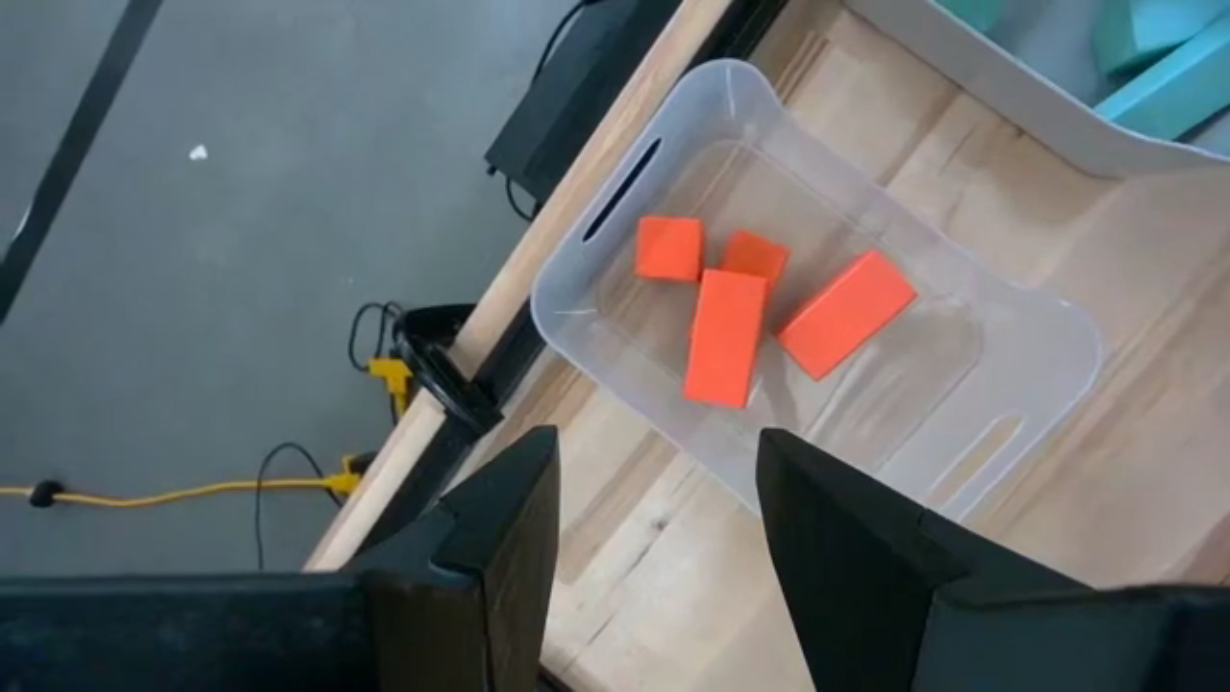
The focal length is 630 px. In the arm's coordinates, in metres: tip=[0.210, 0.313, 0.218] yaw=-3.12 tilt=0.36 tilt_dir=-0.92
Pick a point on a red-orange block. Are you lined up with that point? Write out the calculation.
Red-orange block: at (869, 295)
Where the gripper would land: (729, 365)
Gap right in the image ≈ 0.063 m
Gap up in the image ≈ 0.035 m
Image right, in the arm's axes = (cos(yaw), sin(yaw)) = (cos(-3.12), sin(-3.12)) = (-1.000, -0.022)
Image up, in the arm's axes = (-sin(yaw), cos(yaw)) = (0.022, -1.000)
Move = gap right * image right + gap up * image up = 0.063 * (-1.000, -0.022) + 0.035 * (0.022, -1.000) = (-0.062, -0.036) m
Goal = tip + move = (0.210, 0.313) + (-0.062, -0.036) = (0.148, 0.277) m
Distance to move = sqrt((-0.062)^2 + (-0.036)^2) = 0.072 m
Lined up (within 0.02 m)? 0.072 >= 0.02, so no
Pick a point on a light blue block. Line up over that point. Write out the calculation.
Light blue block: at (1177, 95)
Where the gripper would land: (729, 365)
Gap right in the image ≈ 0.181 m
Gap up in the image ≈ 0.115 m
Image right, in the arm's axes = (cos(yaw), sin(yaw)) = (cos(-3.12), sin(-3.12)) = (-1.000, -0.022)
Image up, in the arm's axes = (-sin(yaw), cos(yaw)) = (0.022, -1.000)
Move = gap right * image right + gap up * image up = 0.181 * (-1.000, -0.022) + 0.115 * (0.022, -1.000) = (-0.178, -0.119) m
Goal = tip + move = (0.210, 0.313) + (-0.178, -0.119) = (0.032, 0.194) m
Distance to move = sqrt((-0.178)^2 + (-0.119)^2) = 0.214 m
Lined up to begin with (within 0.02 m)? 0.214 >= 0.02, so no
